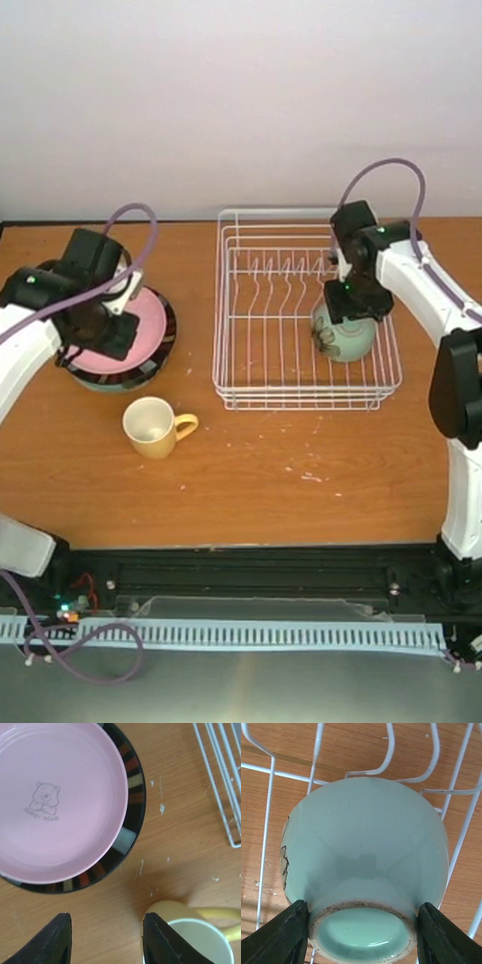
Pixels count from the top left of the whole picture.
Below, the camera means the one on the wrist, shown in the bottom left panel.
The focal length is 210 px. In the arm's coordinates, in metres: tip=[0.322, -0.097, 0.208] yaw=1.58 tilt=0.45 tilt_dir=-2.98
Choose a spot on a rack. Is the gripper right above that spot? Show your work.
Rack: pixel (230, 836)
Going straight down, the gripper lands at: (117, 876)
Error right in the picture ≈ 0.154 m
Error up in the picture ≈ 0.055 m
Picture right, in the arm's axes = (cos(yaw), sin(yaw)) = (cos(1.58), sin(1.58)) = (-0.009, 1.000)
Picture up, in the arm's axes = (-sin(yaw), cos(yaw)) = (-1.000, -0.009)
Move = error right · picture right + error up · picture up = 0.154 · (-0.009, 1.000) + 0.055 · (-1.000, -0.009) = (-0.056, 0.154) m
Goal = tip + move = (0.322, -0.097) + (-0.056, 0.154) = (0.266, 0.057) m
Length of the move = √((-0.056)² + 0.154²) = 0.164 m
Lined up (within 0.02 m)? 0.164 ≥ 0.02, so no
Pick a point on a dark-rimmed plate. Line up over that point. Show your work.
Dark-rimmed plate: pixel (132, 813)
Going straight down, the gripper lands at: (117, 876)
Error right in the picture ≈ 0.019 m
Error up in the picture ≈ 0.077 m
Picture right, in the arm's axes = (cos(yaw), sin(yaw)) = (cos(1.58), sin(1.58)) = (-0.009, 1.000)
Picture up, in the arm's axes = (-sin(yaw), cos(yaw)) = (-1.000, -0.009)
Move = error right · picture right + error up · picture up = 0.019 · (-0.009, 1.000) + 0.077 · (-1.000, -0.009) = (-0.077, 0.018) m
Goal = tip + move = (0.322, -0.097) + (-0.077, 0.018) = (0.245, -0.079) m
Length of the move = √((-0.077)² + 0.018²) = 0.079 m
Lined up before moving (within 0.02 m)? 0.079 ≥ 0.02, so no
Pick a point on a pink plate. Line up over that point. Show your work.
Pink plate: pixel (42, 801)
Going straight down, the gripper lands at: (117, 876)
Error right in the picture ≈ -0.088 m
Error up in the picture ≈ 0.095 m
Picture right, in the arm's axes = (cos(yaw), sin(yaw)) = (cos(1.58), sin(1.58)) = (-0.009, 1.000)
Picture up, in the arm's axes = (-sin(yaw), cos(yaw)) = (-1.000, -0.009)
Move = error right · picture right + error up · picture up = -0.088 · (-0.009, 1.000) + 0.095 · (-1.000, -0.009) = (-0.094, -0.089) m
Goal = tip + move = (0.322, -0.097) + (-0.094, -0.089) = (0.228, -0.186) m
Length of the move = √((-0.094)² + (-0.089)²) = 0.129 m
Lined up before moving (within 0.02 m)? 0.129 ≥ 0.02, so no
